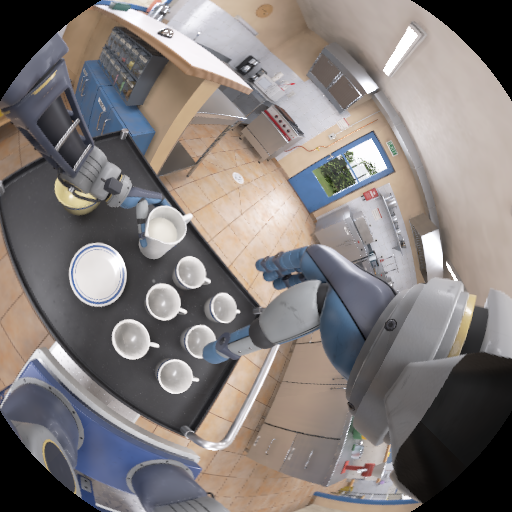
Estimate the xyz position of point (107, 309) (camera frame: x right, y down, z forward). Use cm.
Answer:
(-30.1, 10.8, 26.7)

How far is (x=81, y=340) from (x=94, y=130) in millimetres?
1264

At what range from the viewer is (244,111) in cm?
294.0

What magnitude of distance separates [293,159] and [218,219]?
2429mm

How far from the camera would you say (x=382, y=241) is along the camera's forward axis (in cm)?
332.1

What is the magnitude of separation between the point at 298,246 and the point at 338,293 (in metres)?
2.86

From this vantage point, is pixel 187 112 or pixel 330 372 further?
pixel 330 372

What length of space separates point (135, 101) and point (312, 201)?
143.18 inches

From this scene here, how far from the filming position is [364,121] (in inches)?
86.56

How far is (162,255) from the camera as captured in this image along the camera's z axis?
38.2cm

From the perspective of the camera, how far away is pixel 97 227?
29.2 centimetres

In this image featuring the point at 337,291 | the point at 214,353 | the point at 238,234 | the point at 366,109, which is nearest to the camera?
the point at 337,291

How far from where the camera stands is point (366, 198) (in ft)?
9.80

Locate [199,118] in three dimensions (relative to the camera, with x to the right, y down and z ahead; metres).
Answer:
(-0.332, -0.809, 0.809)

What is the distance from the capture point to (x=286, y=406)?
3.933 ft

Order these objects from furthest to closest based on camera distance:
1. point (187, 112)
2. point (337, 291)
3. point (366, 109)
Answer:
point (366, 109)
point (187, 112)
point (337, 291)

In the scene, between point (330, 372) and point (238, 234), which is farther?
point (238, 234)

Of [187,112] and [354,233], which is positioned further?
[354,233]

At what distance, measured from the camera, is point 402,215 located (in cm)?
281.3

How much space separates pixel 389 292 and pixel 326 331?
3.0 cm

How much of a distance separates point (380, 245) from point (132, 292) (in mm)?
4353

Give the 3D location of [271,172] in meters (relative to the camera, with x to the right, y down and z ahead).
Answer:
(0.292, -1.571, 3.138)

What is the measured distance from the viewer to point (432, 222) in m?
2.16
